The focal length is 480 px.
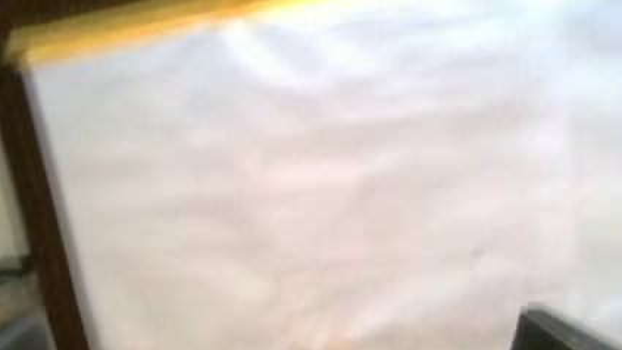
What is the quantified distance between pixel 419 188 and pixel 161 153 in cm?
42.8

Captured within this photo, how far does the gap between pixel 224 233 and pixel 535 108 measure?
523mm

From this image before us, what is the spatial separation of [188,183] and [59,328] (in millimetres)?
405

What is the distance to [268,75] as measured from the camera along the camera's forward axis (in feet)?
2.441

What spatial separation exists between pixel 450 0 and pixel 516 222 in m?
0.349

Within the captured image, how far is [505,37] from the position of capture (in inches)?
27.57

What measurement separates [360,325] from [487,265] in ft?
0.750

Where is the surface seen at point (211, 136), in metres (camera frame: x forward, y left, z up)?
(0.776, 0.165, 0.064)

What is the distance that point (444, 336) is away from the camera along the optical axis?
81.4cm

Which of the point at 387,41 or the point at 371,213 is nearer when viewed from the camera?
the point at 387,41

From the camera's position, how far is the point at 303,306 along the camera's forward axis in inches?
32.68

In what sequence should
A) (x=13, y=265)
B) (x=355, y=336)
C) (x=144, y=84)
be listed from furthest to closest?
(x=13, y=265) → (x=355, y=336) → (x=144, y=84)

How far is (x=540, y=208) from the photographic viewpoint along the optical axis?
752mm

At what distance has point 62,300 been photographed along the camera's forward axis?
0.873 m

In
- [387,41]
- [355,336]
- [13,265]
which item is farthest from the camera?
[13,265]

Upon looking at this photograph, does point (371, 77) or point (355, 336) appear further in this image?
point (355, 336)

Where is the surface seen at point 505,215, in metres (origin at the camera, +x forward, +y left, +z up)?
(0.759, -0.296, -0.062)

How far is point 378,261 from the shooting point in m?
0.798

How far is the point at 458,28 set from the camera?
703 mm

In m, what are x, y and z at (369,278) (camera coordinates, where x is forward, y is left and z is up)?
(0.807, -0.096, -0.171)

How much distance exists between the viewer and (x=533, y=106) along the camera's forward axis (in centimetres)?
71.9

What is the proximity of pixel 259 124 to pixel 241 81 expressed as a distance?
0.073 metres

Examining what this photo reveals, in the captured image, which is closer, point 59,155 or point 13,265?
point 59,155
